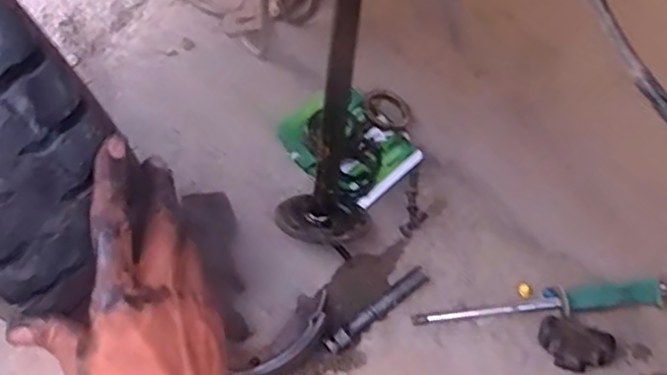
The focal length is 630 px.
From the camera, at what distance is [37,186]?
0.338 meters

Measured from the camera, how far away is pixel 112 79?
835 millimetres

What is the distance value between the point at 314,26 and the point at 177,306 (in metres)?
0.556

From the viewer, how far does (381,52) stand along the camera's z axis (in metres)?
0.824

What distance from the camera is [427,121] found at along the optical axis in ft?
2.512

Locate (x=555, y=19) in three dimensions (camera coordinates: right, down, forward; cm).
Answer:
(27.8, -21.0, 79.2)

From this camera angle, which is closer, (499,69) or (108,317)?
(108,317)

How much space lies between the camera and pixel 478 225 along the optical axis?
716 millimetres

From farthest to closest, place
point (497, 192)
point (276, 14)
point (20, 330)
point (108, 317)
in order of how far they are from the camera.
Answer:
point (276, 14), point (497, 192), point (20, 330), point (108, 317)

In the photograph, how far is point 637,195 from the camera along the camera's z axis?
2.267 feet

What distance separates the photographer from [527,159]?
735mm

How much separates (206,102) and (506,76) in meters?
0.376

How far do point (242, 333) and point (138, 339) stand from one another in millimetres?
337

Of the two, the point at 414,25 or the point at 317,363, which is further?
the point at 414,25

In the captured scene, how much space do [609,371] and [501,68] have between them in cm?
37.0

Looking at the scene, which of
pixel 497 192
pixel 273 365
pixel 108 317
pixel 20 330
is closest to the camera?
pixel 108 317

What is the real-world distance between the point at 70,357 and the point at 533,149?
55.3 centimetres

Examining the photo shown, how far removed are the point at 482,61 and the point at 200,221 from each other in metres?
0.399

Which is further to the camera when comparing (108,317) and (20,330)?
(20,330)

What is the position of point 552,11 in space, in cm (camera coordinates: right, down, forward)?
(27.5, -22.2, 79.9)

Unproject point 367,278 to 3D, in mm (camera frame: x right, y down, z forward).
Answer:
(37, 100, 699)

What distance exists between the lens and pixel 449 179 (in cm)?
74.0

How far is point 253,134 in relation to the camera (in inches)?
30.79
